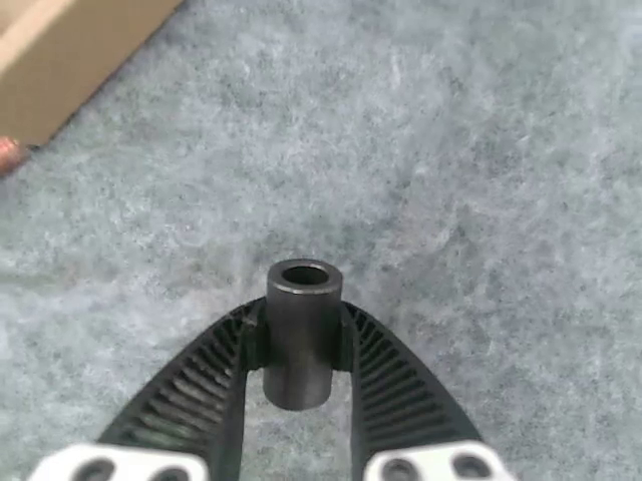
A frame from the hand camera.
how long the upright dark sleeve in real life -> 0.041 m.
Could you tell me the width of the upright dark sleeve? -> 0.018 m.
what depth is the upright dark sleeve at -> 0.110 m.
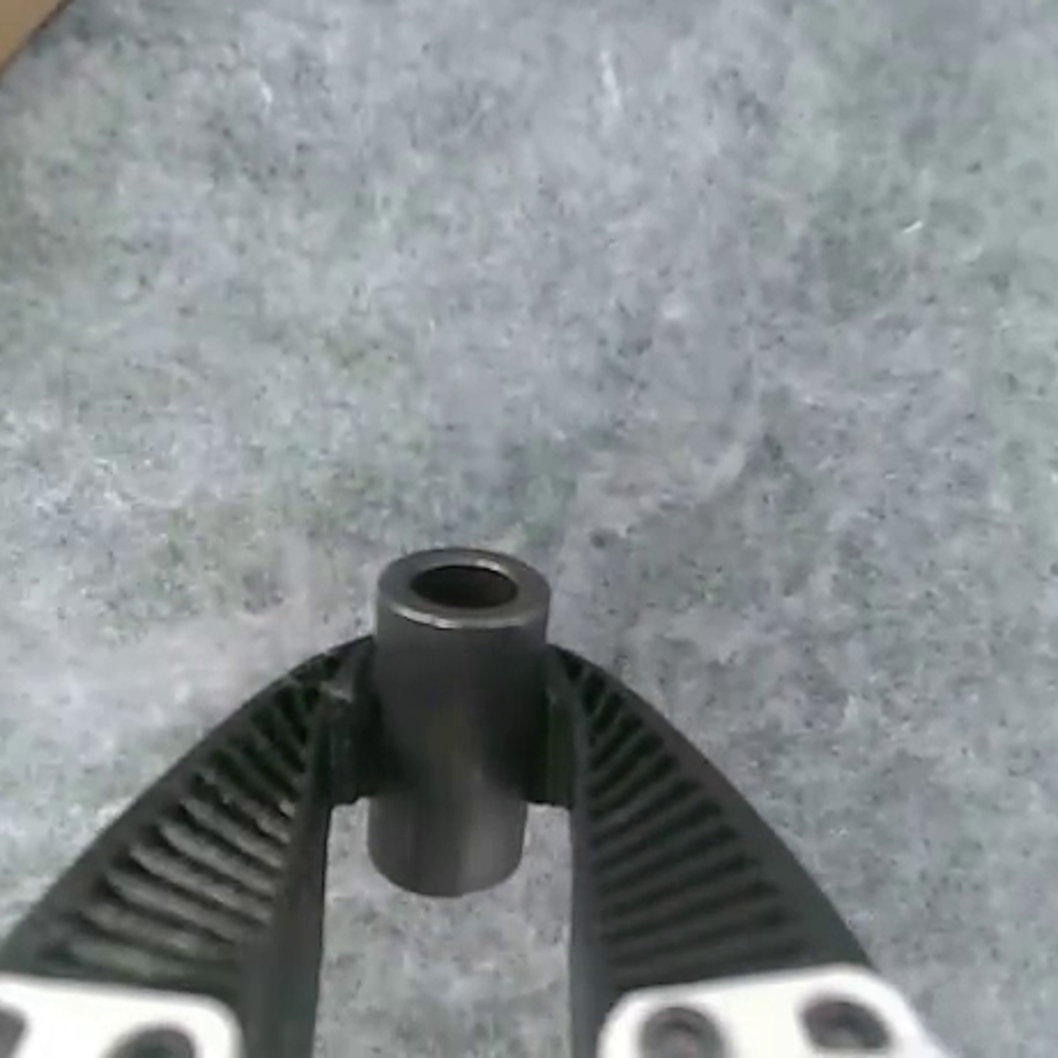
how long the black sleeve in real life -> 0.040 m.
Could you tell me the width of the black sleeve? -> 0.019 m.
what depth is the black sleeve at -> 0.113 m.
